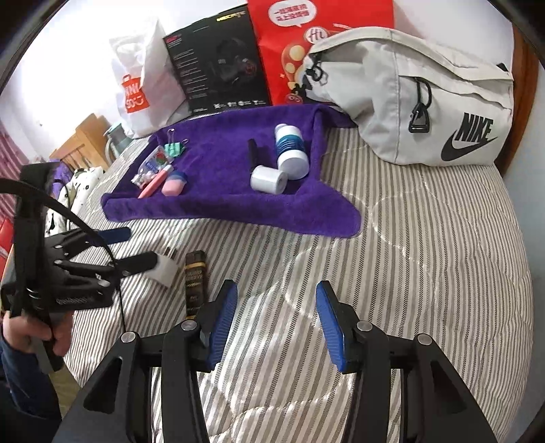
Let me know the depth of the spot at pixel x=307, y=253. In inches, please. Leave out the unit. 7.9
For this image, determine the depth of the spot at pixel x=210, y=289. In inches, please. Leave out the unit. 7.7
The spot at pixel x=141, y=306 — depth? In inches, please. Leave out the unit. 7.7
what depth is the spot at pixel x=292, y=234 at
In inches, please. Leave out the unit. 8.4
